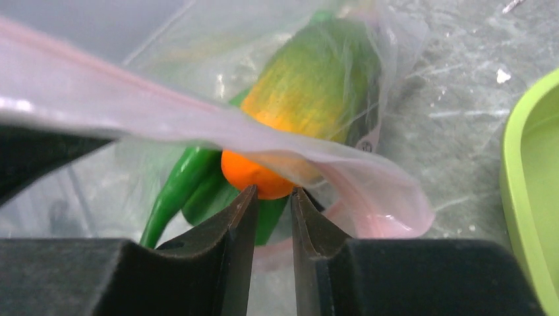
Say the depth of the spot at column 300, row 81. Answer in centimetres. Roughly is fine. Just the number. 16
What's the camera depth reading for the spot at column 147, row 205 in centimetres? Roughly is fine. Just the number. 33
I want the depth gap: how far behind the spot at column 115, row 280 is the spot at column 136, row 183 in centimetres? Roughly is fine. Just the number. 31
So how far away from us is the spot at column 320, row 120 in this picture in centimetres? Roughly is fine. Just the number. 16
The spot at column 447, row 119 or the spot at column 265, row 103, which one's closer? spot at column 265, row 103
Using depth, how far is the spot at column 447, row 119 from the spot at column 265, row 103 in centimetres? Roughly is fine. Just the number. 18
